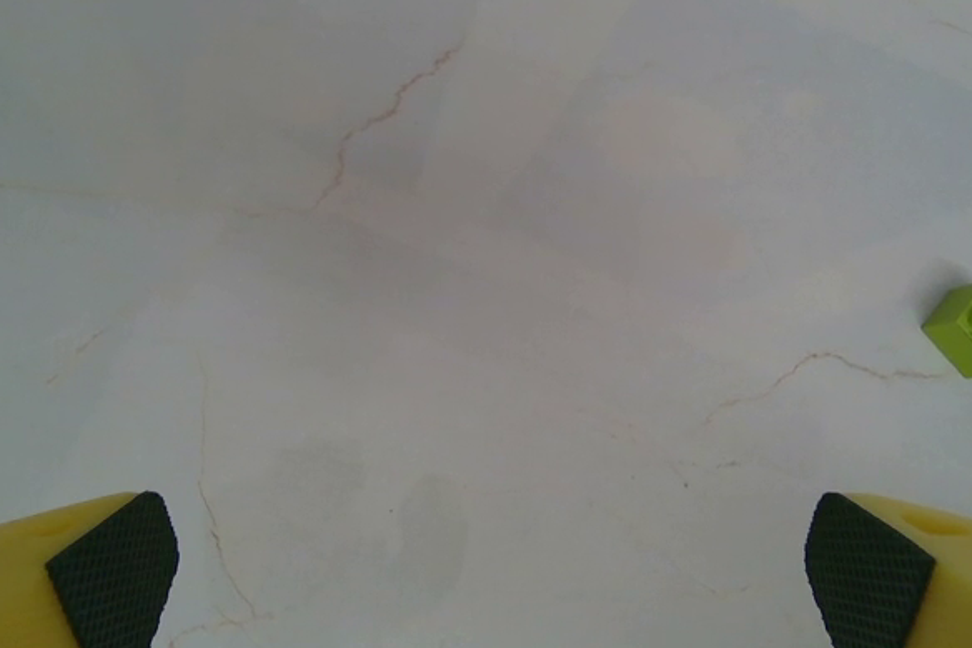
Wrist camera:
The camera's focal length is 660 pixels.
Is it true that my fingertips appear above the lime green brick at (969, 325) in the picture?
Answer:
no
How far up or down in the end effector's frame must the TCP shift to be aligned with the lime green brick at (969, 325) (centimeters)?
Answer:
7.2cm down
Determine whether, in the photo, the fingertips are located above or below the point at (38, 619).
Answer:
above
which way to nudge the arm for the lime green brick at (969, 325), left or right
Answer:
right
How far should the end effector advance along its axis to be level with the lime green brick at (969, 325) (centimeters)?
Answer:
approx. 18.6cm
